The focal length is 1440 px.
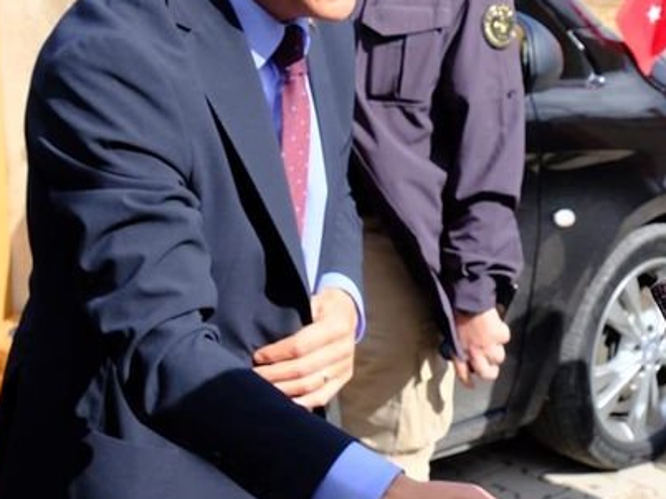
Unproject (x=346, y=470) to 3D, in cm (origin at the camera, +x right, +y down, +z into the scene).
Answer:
(2, 34, 225)

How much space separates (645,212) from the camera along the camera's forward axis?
458 centimetres

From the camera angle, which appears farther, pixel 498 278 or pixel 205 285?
pixel 498 278

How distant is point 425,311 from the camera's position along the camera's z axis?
11.4 ft

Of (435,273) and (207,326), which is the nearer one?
(207,326)

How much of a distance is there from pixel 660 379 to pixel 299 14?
9.46ft

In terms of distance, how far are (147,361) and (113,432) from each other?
183mm

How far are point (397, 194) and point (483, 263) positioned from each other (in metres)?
0.30

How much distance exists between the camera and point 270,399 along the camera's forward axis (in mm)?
2287

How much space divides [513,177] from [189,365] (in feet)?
4.81

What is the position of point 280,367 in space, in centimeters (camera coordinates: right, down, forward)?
(-9, 21, 253)

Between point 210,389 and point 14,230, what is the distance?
1983 mm

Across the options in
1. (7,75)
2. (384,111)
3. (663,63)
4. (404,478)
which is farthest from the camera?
(663,63)

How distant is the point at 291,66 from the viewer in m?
2.76

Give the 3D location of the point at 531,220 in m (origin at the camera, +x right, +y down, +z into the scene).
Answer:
(0.58, -0.08, 4.18)

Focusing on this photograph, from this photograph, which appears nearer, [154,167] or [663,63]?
[154,167]

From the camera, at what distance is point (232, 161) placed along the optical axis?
248cm

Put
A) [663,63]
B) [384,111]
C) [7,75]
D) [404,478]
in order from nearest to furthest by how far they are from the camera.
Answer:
[404,478] → [384,111] → [7,75] → [663,63]

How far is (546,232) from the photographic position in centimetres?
425

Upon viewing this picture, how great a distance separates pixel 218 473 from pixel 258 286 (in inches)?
13.0

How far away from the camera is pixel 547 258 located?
4.28 m

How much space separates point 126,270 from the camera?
7.44ft

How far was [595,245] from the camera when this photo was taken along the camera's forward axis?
4.44 metres
